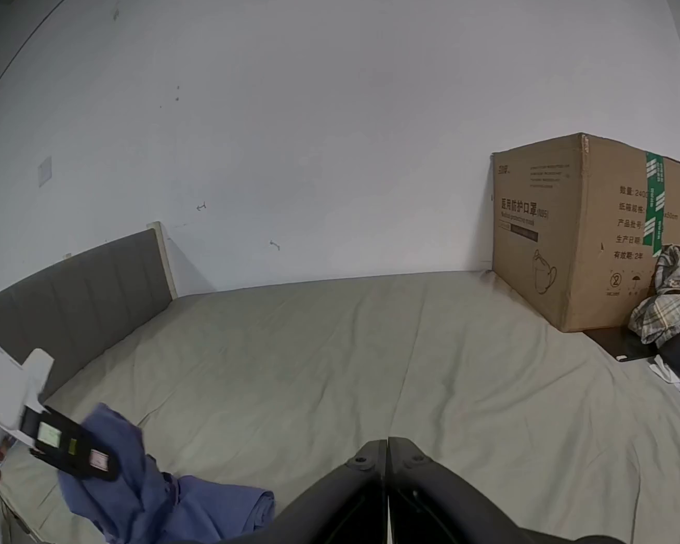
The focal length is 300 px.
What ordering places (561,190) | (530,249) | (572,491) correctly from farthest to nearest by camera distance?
1. (530,249)
2. (561,190)
3. (572,491)

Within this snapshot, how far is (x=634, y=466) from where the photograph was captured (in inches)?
7.76

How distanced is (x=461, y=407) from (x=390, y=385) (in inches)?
5.48

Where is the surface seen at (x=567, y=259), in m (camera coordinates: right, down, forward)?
(0.545, -0.049, 0.575)

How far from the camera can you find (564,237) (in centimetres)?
58.3

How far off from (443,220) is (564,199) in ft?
1.926

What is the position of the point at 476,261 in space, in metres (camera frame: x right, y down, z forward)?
(0.575, -0.056, 1.165)

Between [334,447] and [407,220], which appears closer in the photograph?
[334,447]

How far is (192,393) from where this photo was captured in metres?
0.561

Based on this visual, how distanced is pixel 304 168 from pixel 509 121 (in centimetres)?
85.8

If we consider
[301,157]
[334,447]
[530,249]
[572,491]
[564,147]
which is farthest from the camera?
[301,157]

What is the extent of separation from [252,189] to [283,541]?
128.7 cm

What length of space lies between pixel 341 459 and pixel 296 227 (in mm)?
994

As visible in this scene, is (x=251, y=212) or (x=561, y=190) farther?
(x=251, y=212)

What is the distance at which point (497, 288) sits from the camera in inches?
36.30

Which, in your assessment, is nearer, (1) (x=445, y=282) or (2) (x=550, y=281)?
(2) (x=550, y=281)

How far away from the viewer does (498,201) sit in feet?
3.374

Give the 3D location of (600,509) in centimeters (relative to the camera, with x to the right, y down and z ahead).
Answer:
(30.3, 27.9, 17.1)

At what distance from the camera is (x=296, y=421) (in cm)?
45.1

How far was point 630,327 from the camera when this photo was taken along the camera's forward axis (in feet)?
1.675

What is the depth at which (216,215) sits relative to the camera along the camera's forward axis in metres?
1.260

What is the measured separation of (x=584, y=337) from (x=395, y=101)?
1047 mm

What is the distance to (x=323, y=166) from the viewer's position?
1.151 meters
